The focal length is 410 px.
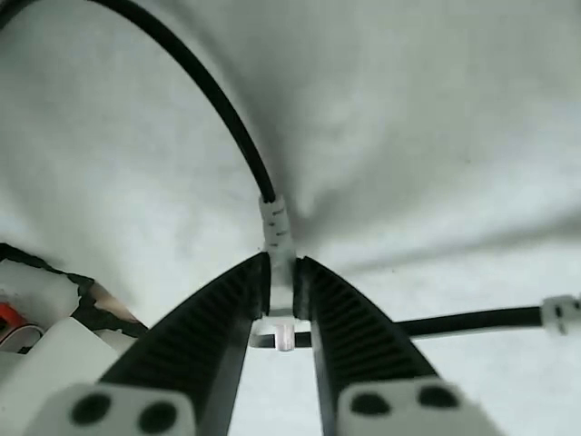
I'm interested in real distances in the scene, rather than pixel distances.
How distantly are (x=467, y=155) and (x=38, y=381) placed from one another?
0.209m

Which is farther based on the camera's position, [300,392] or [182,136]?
[300,392]

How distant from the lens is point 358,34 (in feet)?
0.270

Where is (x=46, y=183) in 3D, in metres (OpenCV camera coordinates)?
(-0.098, -0.013, 0.160)

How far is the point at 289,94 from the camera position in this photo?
0.097 m

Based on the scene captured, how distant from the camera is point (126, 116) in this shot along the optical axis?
12.1cm

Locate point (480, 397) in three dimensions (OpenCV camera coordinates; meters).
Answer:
(0.066, 0.065, 0.149)

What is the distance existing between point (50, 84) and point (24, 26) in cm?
1.7

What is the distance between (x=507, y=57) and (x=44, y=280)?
0.221 meters

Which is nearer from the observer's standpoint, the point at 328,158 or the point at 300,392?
the point at 328,158

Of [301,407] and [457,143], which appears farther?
[301,407]

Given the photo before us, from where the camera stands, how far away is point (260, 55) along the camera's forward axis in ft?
0.304

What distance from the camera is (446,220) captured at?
0.104 metres

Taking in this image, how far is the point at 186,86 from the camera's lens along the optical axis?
106 millimetres

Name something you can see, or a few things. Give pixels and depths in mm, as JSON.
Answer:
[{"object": "plug", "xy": [274, 222], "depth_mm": 120}]

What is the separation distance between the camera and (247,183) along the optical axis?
0.121m

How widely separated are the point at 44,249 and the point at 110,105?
115 mm

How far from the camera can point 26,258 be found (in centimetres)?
21.4
